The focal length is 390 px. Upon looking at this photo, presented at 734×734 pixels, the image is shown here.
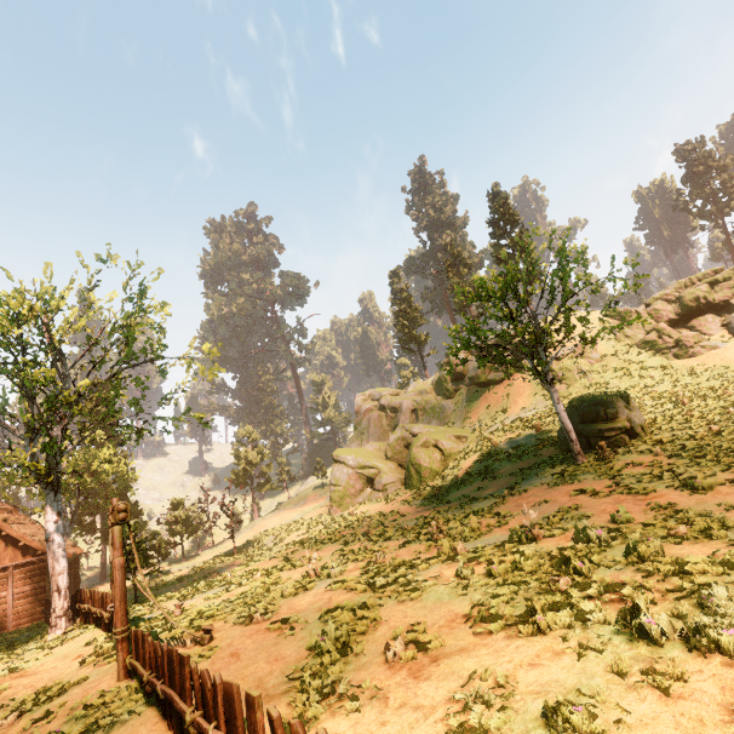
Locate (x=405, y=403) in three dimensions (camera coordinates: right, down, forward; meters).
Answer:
(4.30, 4.23, 43.36)

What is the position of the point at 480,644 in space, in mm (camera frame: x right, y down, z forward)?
(1827, 4488, 6163)

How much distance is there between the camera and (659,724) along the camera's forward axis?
376 centimetres

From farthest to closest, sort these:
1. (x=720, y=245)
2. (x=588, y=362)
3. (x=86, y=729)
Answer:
(x=720, y=245) → (x=588, y=362) → (x=86, y=729)

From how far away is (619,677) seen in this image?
4554 millimetres

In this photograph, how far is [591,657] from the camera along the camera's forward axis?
16.6 feet

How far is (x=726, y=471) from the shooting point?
38.6ft

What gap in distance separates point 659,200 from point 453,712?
3988 inches

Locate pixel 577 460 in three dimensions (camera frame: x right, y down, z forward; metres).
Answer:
(8.97, 4.03, 16.34)

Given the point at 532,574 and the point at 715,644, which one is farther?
the point at 532,574

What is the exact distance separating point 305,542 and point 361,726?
17.0 metres

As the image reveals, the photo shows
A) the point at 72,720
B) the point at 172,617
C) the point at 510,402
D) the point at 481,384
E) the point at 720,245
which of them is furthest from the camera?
the point at 720,245

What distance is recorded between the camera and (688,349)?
83.4 feet

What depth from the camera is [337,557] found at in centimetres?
1490

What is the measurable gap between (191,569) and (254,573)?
673 inches

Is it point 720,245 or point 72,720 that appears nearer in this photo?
point 72,720

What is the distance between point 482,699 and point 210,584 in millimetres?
15047

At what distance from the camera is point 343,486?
32.0 metres

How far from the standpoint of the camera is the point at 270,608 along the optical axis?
10439 millimetres

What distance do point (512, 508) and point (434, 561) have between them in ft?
17.5

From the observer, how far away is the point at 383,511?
2485 centimetres

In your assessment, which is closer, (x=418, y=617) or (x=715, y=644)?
(x=715, y=644)

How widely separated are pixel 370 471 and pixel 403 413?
12.1 meters
